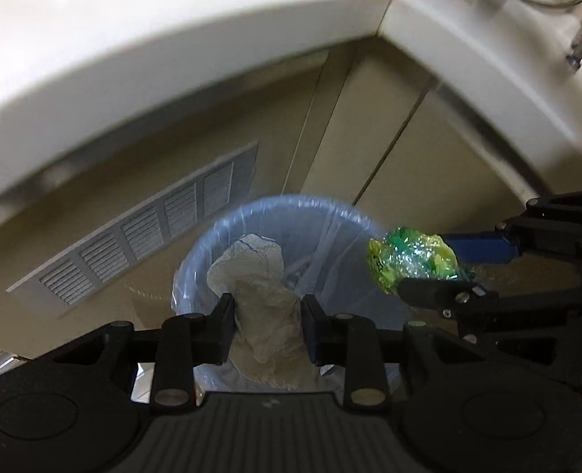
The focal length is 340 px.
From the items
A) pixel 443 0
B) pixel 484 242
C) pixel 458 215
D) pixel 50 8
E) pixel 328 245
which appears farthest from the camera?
pixel 328 245

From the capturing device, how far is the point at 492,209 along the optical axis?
0.239m

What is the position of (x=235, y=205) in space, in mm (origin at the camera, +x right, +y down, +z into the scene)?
(-55, -30, 323)

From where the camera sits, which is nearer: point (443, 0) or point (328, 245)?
point (443, 0)

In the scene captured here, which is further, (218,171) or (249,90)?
(218,171)

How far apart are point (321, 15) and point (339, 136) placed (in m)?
0.181

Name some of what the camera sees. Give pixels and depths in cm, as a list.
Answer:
- crumpled white tissue (261, 291): 14.6 cm

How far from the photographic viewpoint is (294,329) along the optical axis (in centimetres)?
13.7

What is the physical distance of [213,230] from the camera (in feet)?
1.054

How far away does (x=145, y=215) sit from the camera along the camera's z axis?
0.742ft

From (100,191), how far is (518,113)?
26.0 cm

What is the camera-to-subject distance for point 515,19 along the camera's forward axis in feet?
0.903

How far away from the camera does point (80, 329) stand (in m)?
0.279

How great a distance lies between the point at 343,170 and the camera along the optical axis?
13.99 inches

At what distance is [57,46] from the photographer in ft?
0.287

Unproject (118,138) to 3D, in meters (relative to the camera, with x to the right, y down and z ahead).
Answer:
(-0.088, -0.049, 0.149)

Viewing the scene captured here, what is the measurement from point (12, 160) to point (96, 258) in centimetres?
14.4

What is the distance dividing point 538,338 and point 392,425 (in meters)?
0.080
